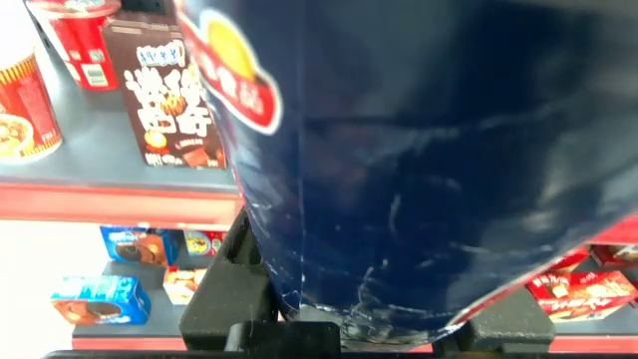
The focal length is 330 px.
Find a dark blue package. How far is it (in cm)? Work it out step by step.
Location: (138, 244)
Edges: (104, 243), (176, 248)
Size in the image = sqrt((176 - 104)^2 + (248 - 243)^2) = 72 px
Physical size: about 14.2 cm
Depth = focal length * physical size / size in the image = 330 * 14.2 / 72 = 65.1 cm
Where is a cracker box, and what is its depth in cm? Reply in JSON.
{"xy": [105, 299], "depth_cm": 55.2}
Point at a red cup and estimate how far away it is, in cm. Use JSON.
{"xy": [72, 19], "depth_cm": 38.9}
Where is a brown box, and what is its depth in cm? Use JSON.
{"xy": [156, 70], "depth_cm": 28.5}
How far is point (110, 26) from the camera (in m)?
0.265
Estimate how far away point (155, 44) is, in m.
0.271
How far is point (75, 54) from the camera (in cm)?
41.1
